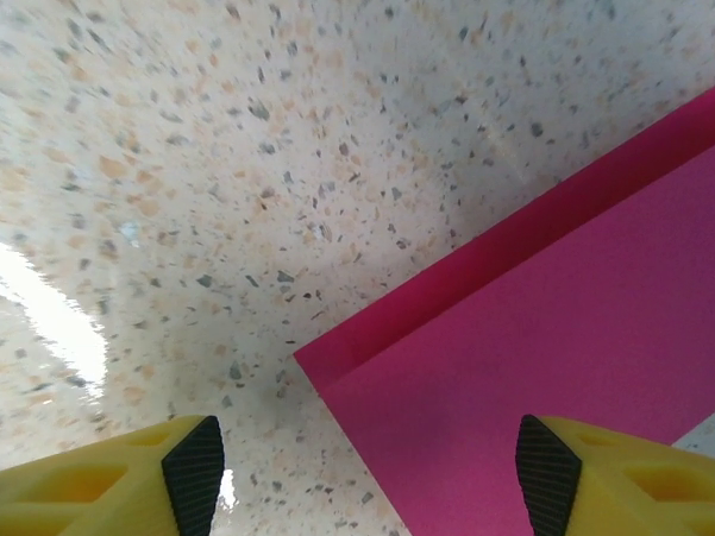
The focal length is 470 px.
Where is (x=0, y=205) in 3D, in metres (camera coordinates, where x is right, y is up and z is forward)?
(-0.072, 0.013, 0.093)

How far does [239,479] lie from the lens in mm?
117

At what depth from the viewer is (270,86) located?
0.335 feet

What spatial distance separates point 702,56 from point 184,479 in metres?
0.167

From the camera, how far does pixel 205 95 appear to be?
99 mm

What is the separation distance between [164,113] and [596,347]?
0.404 ft

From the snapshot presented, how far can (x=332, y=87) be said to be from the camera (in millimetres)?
106

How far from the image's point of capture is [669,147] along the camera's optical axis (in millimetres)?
131

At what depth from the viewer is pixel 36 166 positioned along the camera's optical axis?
0.308ft

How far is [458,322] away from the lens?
4.49 inches

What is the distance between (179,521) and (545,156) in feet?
0.380

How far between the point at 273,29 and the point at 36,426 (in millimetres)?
101

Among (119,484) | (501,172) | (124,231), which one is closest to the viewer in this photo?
(119,484)

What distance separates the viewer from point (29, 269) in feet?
0.317

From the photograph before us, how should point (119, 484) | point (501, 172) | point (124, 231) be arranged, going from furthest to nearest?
1. point (501, 172)
2. point (124, 231)
3. point (119, 484)

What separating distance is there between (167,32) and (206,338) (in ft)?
0.217

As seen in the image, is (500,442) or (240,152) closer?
(240,152)

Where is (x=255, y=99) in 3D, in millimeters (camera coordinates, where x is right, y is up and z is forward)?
(-22, 37, 102)

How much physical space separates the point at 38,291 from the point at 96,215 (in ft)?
0.066

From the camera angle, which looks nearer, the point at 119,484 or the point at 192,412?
the point at 119,484

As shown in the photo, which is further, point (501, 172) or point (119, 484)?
point (501, 172)

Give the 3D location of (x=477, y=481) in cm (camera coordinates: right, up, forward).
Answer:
(3.2, -5.8, 12.5)

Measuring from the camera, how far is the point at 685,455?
7.0 centimetres
